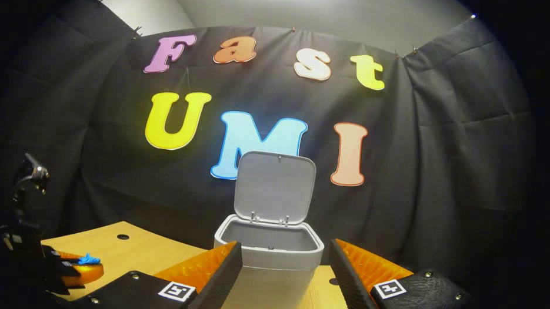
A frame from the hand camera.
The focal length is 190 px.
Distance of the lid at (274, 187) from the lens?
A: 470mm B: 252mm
A

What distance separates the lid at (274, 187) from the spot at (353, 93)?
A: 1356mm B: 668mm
B

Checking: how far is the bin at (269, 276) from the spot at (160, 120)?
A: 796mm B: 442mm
A

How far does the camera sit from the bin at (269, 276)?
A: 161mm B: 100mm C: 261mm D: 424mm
C

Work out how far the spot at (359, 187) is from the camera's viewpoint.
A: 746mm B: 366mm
A

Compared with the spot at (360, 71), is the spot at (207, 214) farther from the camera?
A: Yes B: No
B

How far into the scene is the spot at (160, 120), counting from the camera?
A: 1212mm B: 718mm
B

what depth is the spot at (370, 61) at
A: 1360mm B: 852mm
B

